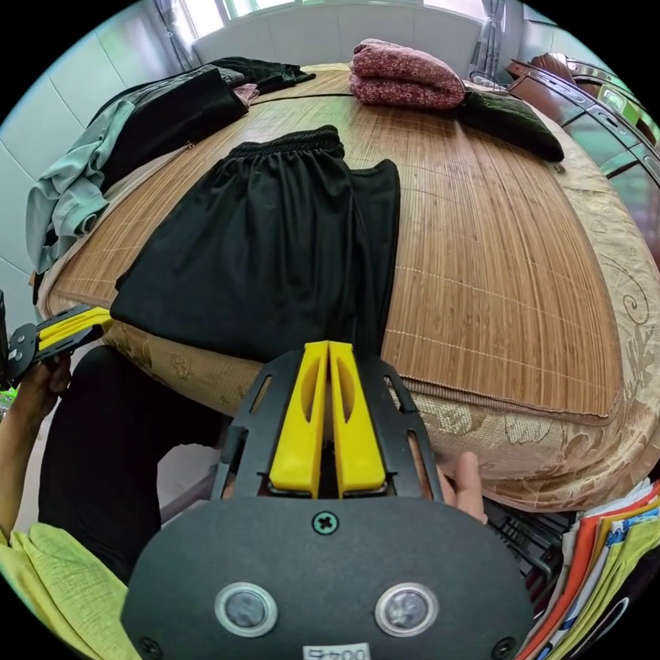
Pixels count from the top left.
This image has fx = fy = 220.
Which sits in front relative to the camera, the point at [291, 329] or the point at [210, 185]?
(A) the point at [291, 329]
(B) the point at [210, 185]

A

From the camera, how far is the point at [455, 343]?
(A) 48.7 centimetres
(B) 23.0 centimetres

B

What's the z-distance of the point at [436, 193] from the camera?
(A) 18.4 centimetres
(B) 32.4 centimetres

B

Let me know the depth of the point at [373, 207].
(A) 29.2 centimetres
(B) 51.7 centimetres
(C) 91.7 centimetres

A

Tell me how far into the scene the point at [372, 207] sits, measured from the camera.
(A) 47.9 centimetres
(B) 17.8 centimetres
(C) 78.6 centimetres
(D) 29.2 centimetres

D

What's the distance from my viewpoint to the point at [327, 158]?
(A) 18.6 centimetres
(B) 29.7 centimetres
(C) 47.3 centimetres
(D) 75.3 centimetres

B

